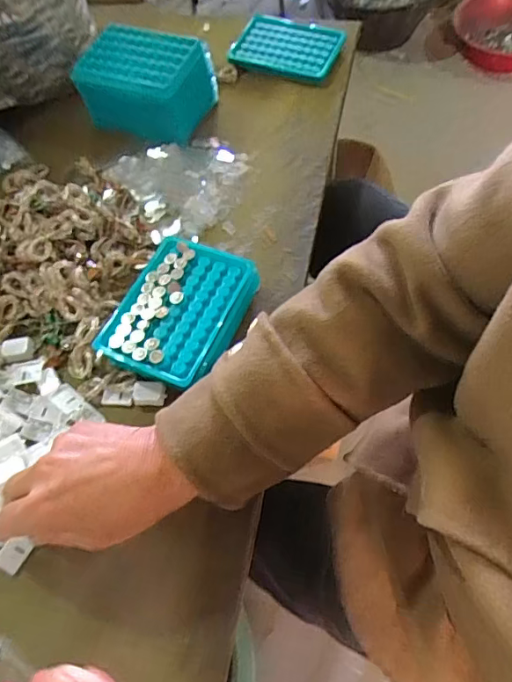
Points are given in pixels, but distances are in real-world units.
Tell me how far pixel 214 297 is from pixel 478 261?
9.38 inches

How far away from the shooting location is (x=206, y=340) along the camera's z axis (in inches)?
16.42

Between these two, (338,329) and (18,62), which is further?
(18,62)

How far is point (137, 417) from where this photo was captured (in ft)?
1.390

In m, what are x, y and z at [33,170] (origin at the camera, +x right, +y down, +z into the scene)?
(-0.253, -0.194, 0.560)

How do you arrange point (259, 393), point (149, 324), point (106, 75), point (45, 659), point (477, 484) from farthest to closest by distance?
1. point (106, 75)
2. point (149, 324)
3. point (45, 659)
4. point (259, 393)
5. point (477, 484)

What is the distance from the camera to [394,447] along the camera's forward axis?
0.406 m

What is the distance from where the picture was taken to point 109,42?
53.7cm

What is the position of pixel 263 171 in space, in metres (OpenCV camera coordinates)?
(0.008, -0.189, 0.549)

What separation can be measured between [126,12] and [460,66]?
145.7cm

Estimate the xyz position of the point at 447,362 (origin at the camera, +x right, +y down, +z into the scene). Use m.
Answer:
(0.117, 0.013, 0.300)

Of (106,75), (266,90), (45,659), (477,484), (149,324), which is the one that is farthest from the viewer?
(266,90)

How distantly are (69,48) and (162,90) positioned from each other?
0.165 m

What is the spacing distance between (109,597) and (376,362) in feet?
0.851

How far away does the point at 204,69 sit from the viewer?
0.557 metres

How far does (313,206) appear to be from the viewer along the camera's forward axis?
1.695ft

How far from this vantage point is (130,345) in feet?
1.358

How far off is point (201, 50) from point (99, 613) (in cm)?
54.3

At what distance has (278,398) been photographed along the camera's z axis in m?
0.294

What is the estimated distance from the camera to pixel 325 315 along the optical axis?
30.3cm

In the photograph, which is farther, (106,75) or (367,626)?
(106,75)

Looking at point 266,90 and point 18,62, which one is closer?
point 18,62

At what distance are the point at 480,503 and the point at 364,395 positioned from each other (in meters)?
0.089
